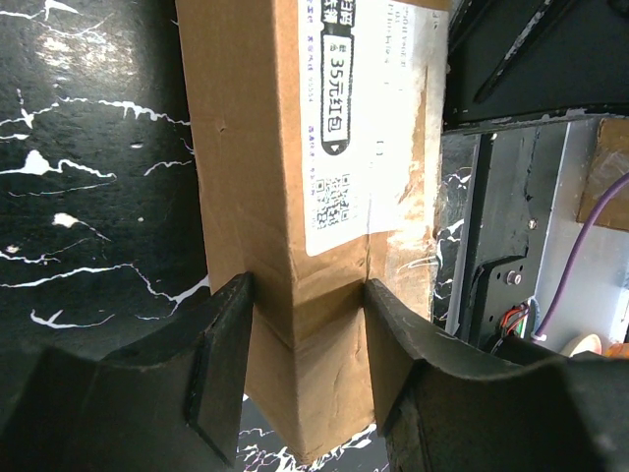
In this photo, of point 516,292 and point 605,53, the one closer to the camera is point 605,53.
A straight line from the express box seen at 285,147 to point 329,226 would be 3.0 cm long.
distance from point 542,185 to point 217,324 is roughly 35.5 cm
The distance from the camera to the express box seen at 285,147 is 10.4 cm.
